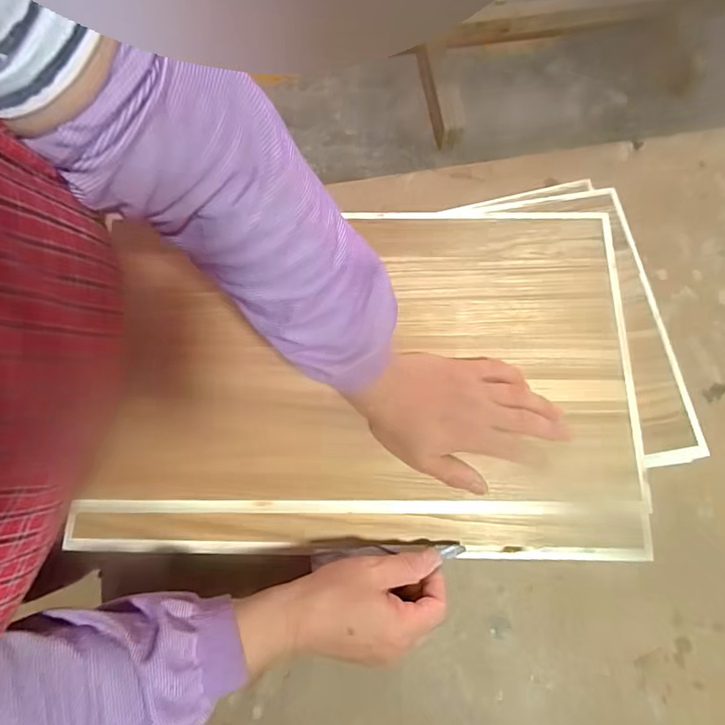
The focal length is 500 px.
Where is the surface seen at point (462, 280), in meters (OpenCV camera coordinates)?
(0.091, -0.075, 0.457)

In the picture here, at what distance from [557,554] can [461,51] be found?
1.67 m

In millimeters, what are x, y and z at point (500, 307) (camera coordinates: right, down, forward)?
(123, -50, 448)

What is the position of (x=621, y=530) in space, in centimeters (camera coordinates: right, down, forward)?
(20.7, 13.5, 40.0)

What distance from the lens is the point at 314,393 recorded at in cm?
42.8

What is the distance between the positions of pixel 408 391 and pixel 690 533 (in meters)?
0.29

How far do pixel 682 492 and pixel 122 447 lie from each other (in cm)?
49.0

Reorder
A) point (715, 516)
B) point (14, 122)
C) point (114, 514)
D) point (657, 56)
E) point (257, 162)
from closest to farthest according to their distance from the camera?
point (14, 122), point (257, 162), point (114, 514), point (715, 516), point (657, 56)

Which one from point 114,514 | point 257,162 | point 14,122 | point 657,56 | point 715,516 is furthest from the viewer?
point 657,56

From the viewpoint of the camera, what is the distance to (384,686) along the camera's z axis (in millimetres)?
419

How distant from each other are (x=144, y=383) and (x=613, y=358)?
406mm

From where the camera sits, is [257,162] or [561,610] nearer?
[257,162]

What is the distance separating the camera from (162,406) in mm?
426

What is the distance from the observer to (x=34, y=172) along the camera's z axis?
0.19m

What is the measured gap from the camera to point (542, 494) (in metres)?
0.40

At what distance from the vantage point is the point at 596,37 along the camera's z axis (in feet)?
4.99

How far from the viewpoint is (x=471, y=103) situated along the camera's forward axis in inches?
63.20

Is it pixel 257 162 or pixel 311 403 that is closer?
pixel 257 162

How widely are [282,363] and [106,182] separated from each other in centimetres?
25.2

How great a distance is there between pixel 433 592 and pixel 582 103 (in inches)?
64.03

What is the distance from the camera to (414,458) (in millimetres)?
394

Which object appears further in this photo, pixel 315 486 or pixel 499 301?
pixel 499 301

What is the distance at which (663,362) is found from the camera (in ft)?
1.49
